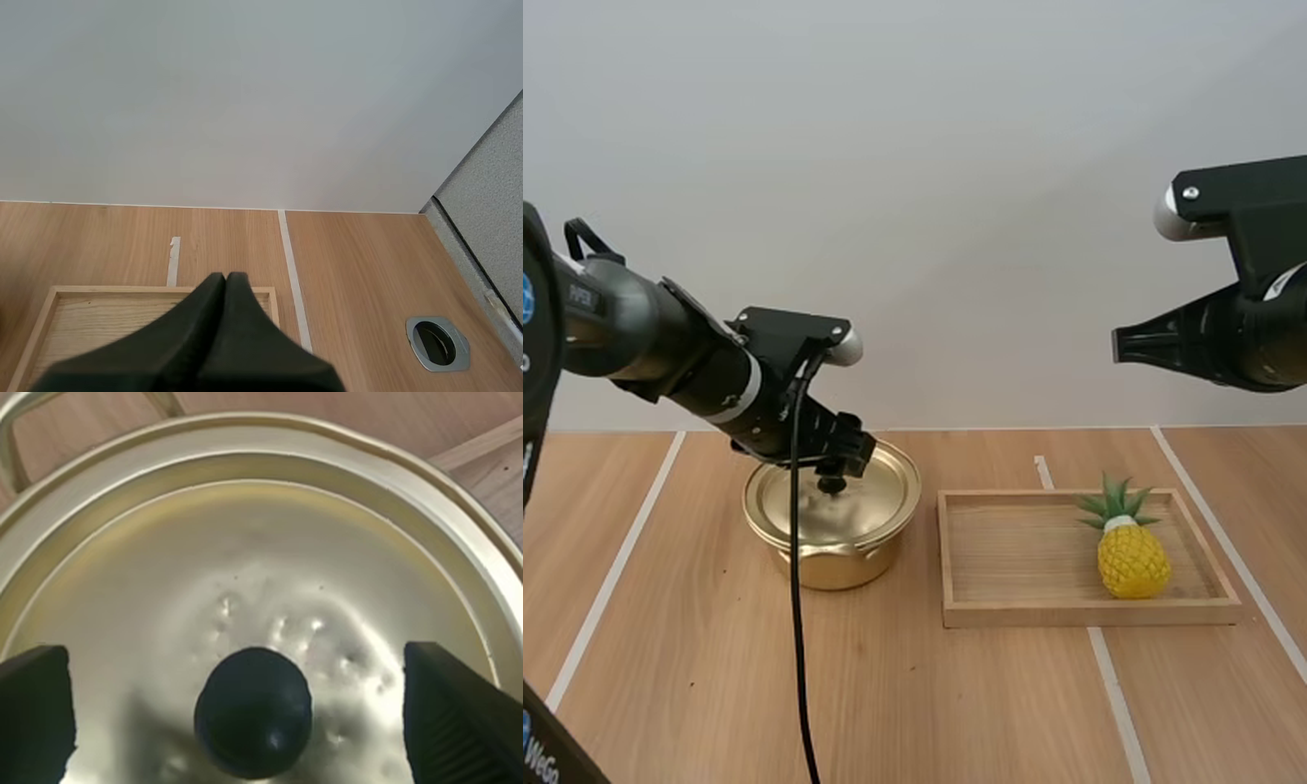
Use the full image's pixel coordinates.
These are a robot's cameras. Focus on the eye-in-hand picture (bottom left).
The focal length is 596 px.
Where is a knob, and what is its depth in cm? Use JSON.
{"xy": [252, 711], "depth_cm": 12.2}
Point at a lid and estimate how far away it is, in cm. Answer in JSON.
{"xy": [321, 560], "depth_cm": 16.4}
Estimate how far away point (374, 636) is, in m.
0.156
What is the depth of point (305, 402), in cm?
27.0
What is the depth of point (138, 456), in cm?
16.7
